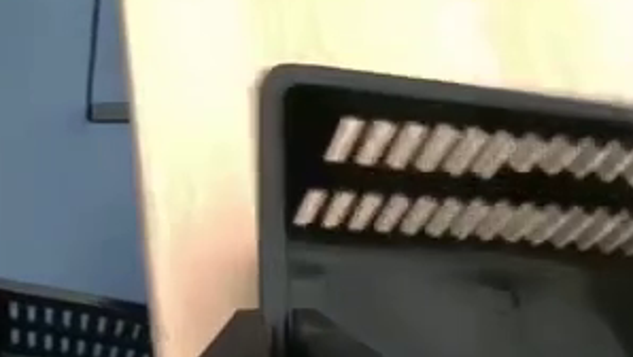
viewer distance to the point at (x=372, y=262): 0.172 m.
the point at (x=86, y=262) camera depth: 0.304 m.
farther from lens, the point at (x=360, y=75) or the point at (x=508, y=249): The point at (x=508, y=249).
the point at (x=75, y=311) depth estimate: 0.248 m.
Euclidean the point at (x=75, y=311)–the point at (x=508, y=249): 0.156 m.
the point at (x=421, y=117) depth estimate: 0.140 m.
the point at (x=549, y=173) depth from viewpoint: 0.160 m.
